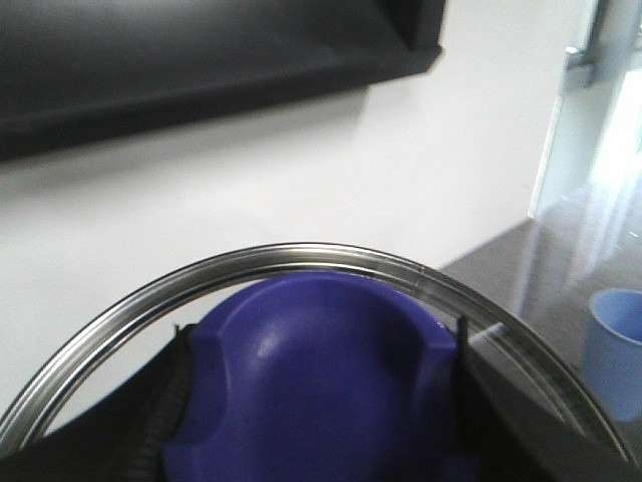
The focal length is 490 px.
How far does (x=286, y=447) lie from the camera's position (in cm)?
10.0

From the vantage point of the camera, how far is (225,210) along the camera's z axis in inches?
16.33

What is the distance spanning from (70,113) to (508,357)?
0.231 m

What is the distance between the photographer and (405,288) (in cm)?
18.0

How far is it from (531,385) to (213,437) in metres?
0.114

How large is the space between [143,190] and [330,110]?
18.3cm

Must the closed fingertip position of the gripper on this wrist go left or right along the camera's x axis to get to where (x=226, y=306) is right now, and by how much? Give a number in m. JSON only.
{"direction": "left", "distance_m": 0.021}

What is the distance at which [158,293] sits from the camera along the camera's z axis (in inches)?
6.85

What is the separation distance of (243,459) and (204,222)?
1.065 ft

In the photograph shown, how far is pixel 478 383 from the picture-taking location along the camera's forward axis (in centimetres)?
8.5

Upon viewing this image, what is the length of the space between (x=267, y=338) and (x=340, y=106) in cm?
37.4

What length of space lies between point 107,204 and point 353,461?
0.979 ft

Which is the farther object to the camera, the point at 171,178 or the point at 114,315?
the point at 171,178

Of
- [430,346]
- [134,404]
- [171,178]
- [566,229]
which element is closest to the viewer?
[134,404]

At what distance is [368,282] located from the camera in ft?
0.390

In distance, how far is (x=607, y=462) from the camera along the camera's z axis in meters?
0.066

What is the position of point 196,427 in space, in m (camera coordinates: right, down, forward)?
(-0.022, 0.036, 0.088)

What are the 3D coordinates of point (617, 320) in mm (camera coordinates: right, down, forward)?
(285, 96, 482)

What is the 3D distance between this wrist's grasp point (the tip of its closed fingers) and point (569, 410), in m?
0.089

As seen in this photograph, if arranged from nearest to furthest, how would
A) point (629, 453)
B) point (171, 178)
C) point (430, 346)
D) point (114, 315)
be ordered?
point (430, 346) → point (629, 453) → point (114, 315) → point (171, 178)

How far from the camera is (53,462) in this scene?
0.061 metres

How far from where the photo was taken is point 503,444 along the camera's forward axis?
72mm

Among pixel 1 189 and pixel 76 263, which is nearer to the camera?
pixel 1 189

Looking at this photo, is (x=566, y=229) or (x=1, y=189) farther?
(x=566, y=229)

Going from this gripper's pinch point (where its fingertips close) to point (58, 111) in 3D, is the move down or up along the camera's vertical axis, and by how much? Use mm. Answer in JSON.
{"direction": "up", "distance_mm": 88}

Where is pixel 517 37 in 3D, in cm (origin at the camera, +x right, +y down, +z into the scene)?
(23.6, -22.2, 60.4)

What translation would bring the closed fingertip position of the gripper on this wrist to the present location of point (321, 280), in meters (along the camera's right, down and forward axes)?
(0.000, -0.019, 0.002)
